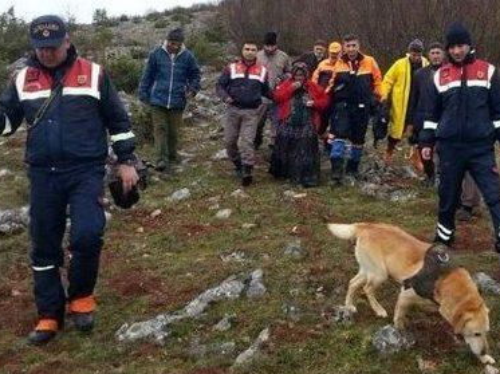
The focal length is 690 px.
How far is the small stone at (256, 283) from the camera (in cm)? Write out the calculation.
Edges: (256, 269), (256, 297)
Real size ≈ 23.2 cm
Apparent size = 297 - 269 = 28 px
Depth = focal length * real size / apparent size = 690 * 23.2 / 28 = 571.7 cm
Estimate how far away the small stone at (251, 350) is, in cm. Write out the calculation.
Edges: (269, 329), (233, 367)
Real size ≈ 34.8 cm
Apparent size = sqrt((269 - 233)^2 + (367 - 329)^2) = 52 px
Depth = focal length * real size / apparent size = 690 * 34.8 / 52 = 461.8 cm
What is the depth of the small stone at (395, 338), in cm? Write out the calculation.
Edges: (371, 340), (414, 340)
Real size ≈ 29.3 cm
Apparent size = 414 - 371 = 43 px
Depth = focal length * real size / apparent size = 690 * 29.3 / 43 = 470.2 cm
